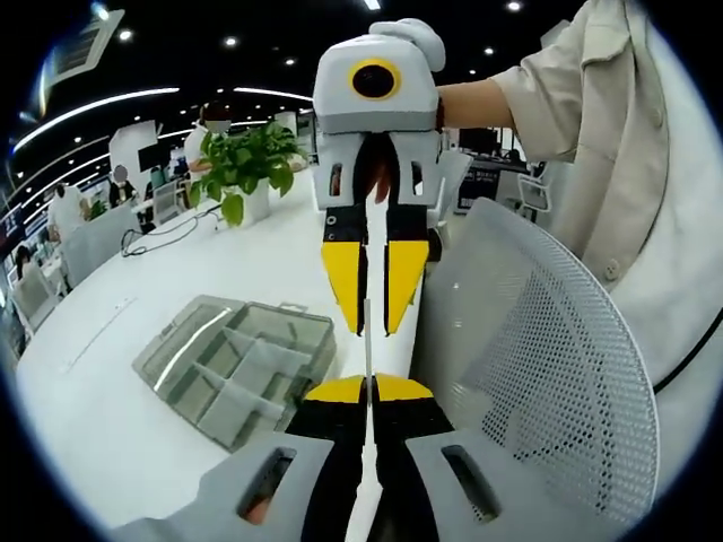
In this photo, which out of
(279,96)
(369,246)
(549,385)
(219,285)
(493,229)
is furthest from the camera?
(279,96)

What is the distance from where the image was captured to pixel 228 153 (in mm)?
522

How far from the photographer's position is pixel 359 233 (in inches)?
4.82

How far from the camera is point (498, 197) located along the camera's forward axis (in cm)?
232.4

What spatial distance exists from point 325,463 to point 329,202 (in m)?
0.122

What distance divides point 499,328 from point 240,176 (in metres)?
0.667

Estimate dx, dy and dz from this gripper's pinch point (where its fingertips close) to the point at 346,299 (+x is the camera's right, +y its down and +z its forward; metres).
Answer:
(-0.014, -0.044, 0.002)

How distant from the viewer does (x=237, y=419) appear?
17.1cm

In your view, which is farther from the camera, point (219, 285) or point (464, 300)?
point (219, 285)

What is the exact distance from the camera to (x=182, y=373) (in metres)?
0.178

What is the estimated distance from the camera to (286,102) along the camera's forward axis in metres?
4.473

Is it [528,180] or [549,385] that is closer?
[549,385]

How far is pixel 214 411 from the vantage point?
0.172 metres

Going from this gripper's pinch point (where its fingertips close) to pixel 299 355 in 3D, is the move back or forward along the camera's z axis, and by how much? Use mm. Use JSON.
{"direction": "forward", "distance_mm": 74}

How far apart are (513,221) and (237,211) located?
0.633 meters

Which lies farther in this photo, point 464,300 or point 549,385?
point 464,300

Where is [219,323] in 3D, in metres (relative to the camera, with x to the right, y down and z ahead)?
(-0.183, 0.067, 0.249)

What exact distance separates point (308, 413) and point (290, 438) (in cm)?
1.6

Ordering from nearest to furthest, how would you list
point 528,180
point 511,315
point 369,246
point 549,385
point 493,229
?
point 549,385, point 511,315, point 493,229, point 369,246, point 528,180

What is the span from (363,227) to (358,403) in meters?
0.085

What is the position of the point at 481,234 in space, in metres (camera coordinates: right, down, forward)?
(0.131, -0.041, 0.249)

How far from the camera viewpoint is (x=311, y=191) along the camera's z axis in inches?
38.51

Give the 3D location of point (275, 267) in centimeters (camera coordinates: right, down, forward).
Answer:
(-17.1, -0.5, 41.9)

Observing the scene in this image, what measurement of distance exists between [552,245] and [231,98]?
627.4 cm

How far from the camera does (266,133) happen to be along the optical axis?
55.5cm

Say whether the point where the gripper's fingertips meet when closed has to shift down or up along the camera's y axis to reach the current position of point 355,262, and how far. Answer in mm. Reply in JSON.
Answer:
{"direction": "up", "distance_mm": 62}

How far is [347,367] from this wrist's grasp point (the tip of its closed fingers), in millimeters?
129
